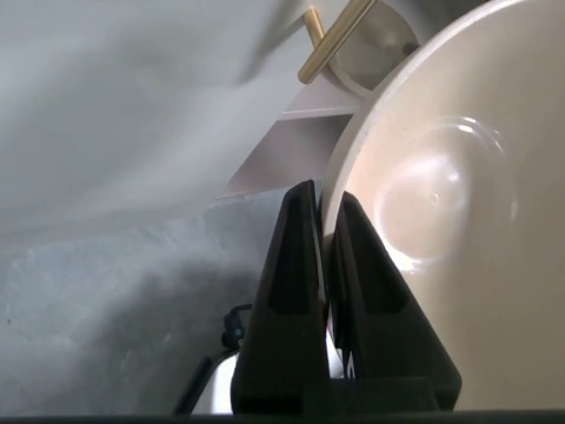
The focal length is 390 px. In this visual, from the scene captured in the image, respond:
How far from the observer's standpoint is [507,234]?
17.3 centimetres

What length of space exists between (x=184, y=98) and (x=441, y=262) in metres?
0.21

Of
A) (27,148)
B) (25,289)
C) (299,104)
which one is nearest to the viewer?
(27,148)

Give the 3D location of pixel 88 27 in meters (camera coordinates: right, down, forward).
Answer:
(-0.092, -0.088, 0.185)

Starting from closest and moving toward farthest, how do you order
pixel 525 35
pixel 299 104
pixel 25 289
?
pixel 525 35, pixel 299 104, pixel 25 289

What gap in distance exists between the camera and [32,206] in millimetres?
385

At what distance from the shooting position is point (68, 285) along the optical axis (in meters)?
0.64

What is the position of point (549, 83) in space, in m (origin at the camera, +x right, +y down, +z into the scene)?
(0.103, -0.050, 0.146)

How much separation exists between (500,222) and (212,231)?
0.64 meters

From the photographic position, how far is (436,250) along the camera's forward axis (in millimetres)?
175

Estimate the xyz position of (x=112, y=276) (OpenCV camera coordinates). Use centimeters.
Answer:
(-29.7, 11.2, 67.4)

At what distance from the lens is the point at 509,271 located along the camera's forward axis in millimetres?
170

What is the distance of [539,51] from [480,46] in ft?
0.08

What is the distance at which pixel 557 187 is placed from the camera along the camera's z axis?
0.541 ft

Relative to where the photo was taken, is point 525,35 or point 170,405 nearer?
point 525,35

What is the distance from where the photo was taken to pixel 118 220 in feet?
1.78

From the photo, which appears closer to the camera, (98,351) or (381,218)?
(381,218)

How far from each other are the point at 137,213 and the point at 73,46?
0.37 m

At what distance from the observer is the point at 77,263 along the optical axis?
653 millimetres

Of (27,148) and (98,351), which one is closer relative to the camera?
(27,148)

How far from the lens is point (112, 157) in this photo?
0.34m

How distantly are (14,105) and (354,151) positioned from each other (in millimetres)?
219

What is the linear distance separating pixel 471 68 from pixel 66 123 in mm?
246
